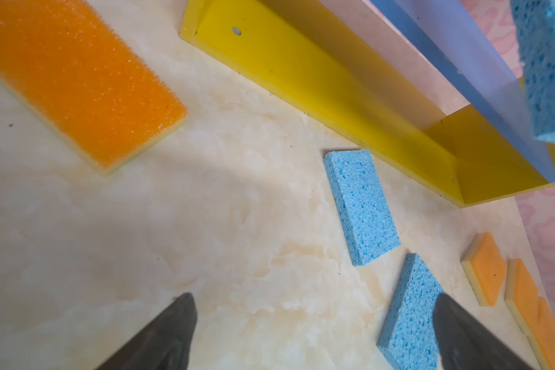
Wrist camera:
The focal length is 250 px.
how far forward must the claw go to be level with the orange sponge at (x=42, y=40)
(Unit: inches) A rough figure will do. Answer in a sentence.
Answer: Only counting the approach direction, the orange sponge at (x=42, y=40) is forward of the fingertip plane by 4 inches.
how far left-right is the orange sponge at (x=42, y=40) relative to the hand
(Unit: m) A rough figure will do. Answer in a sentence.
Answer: The side-to-side move that centers the gripper on the orange sponge at (x=42, y=40) is 0.17 metres to the left.
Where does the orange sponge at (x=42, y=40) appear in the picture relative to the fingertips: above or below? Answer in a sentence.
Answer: In the picture, the orange sponge at (x=42, y=40) is above the fingertips.
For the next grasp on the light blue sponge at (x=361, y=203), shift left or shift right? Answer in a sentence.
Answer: The lateral correction needed for the light blue sponge at (x=361, y=203) is to the right.
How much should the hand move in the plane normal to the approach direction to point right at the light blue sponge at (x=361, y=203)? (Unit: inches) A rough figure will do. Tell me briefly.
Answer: Move 2 inches to the right and 3 inches down.
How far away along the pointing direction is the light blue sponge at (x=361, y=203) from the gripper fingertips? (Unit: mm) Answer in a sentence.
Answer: Along where the gripper points, the separation between its tips and the light blue sponge at (x=361, y=203) is 174 millimetres.
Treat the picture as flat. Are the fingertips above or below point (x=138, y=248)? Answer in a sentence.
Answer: The fingertips appear below point (x=138, y=248) in the picture.
